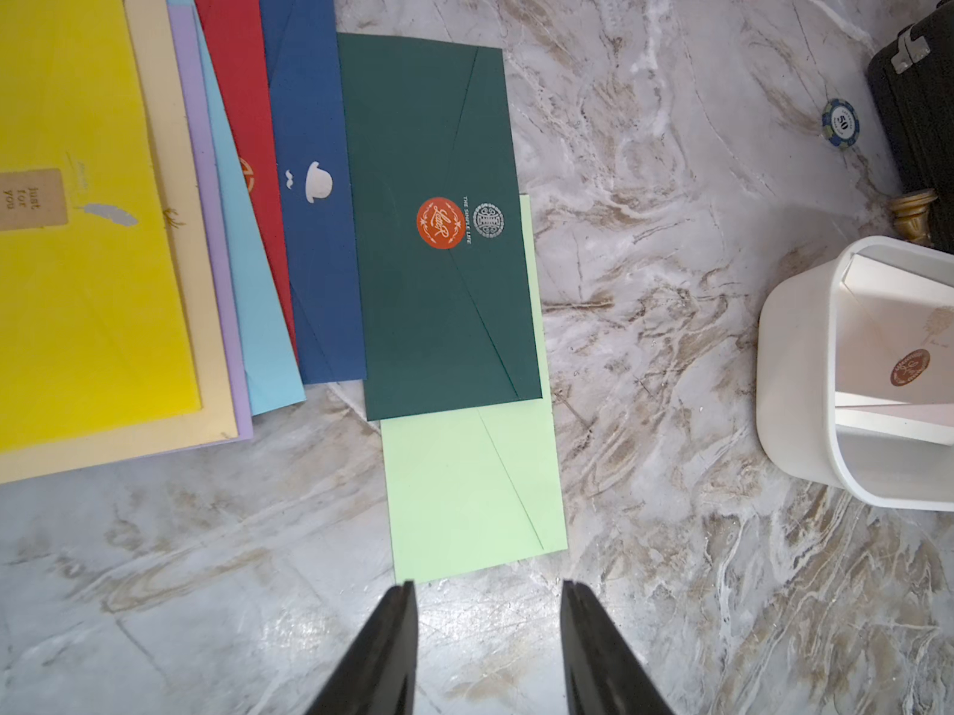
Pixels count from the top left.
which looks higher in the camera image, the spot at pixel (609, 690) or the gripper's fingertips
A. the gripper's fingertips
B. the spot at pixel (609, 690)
A.
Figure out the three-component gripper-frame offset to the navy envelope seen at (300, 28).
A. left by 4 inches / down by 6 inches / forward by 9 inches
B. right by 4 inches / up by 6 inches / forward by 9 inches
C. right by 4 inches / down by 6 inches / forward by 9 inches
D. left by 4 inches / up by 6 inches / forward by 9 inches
D.
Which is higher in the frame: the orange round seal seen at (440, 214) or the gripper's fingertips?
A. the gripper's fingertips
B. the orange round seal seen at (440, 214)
B.
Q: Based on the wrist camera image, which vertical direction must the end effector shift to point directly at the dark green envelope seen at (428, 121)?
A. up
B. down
A.
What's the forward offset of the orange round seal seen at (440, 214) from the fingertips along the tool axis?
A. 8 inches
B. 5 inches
A.
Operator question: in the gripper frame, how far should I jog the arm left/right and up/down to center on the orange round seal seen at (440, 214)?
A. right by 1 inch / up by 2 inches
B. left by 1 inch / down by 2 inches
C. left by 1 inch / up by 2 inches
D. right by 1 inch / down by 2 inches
C.
